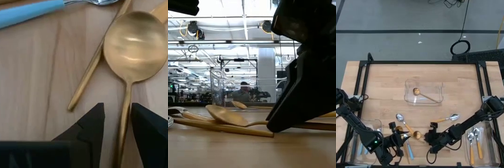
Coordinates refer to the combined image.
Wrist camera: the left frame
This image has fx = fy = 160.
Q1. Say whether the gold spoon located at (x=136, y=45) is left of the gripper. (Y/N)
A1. N

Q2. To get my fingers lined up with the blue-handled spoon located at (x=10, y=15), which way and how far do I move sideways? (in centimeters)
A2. 9.0cm to the left

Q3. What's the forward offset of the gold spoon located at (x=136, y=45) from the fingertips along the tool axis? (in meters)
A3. 0.024m

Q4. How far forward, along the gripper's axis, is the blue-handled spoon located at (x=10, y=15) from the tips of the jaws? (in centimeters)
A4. 4.9cm

